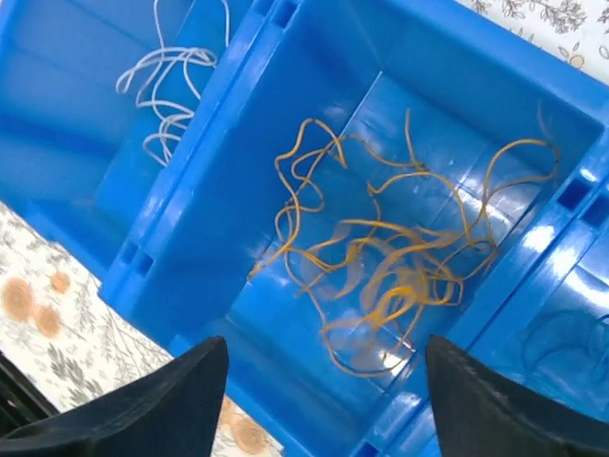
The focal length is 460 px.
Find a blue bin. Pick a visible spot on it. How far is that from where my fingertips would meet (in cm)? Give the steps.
Where the fingertips would meet: at (325, 347), depth ≈ 14.9 cm
Blue bin: at (346, 64), depth ≈ 25.6 cm
Ahead = object depth − fingertip depth = 25.6 − 14.9 = 10.7 cm
Right of the fingertips ≈ 1.1 cm
Down from the fingertips ≈ -14.4 cm
Distance = √(ahead² + right² + down²) = √(10.7² + 1.1² + (-14.4)²) = 18.0 cm
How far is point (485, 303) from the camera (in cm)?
18.1
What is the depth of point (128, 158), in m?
0.365
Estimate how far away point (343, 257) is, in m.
0.311
